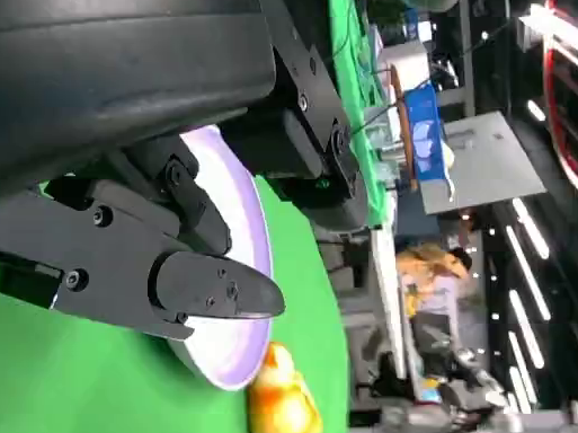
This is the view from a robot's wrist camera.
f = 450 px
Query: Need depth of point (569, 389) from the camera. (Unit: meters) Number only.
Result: 5.41
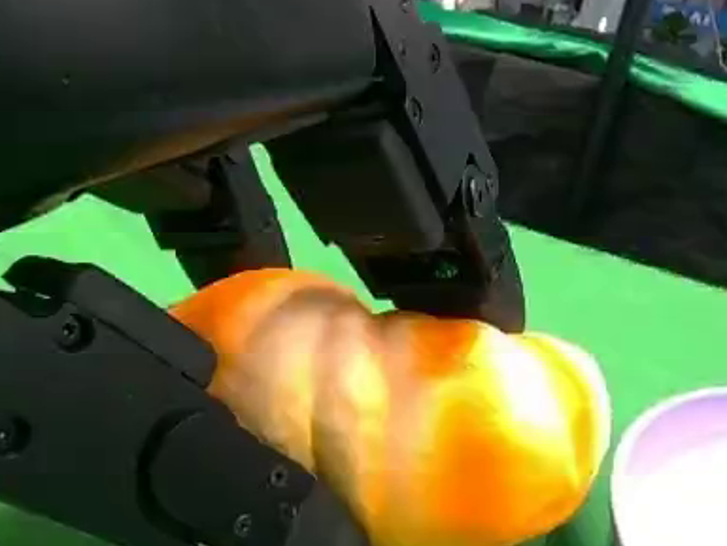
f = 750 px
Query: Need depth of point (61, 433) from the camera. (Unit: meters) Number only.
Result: 0.09
